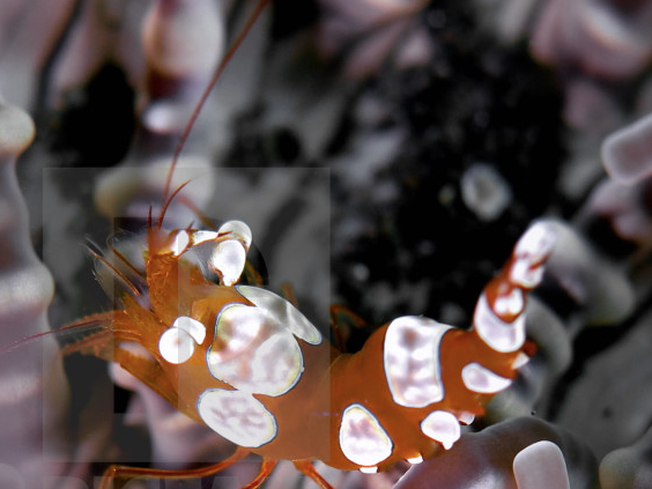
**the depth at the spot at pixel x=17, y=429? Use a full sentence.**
The z-distance from the camera to the spot at pixel x=17, y=429 is 3.4 cm.

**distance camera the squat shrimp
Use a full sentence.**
The range from the camera to the squat shrimp is 3.4 cm.

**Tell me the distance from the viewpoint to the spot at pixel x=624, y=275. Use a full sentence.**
Relative to the camera, the spot at pixel x=624, y=275 sits at a depth of 3.6 cm.

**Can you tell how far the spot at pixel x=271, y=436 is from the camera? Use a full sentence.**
From where the picture was taken, the spot at pixel x=271, y=436 is about 3.4 cm away.

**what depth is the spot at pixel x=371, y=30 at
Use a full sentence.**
From where the picture was taken, the spot at pixel x=371, y=30 is about 3.7 cm away.

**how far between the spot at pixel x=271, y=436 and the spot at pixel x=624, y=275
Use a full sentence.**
Taking depth into account, the spot at pixel x=271, y=436 and the spot at pixel x=624, y=275 are 1.4 cm apart.

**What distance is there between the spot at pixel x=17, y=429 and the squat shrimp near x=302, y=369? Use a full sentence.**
The spot at pixel x=17, y=429 and the squat shrimp near x=302, y=369 are 1.0 cm apart.

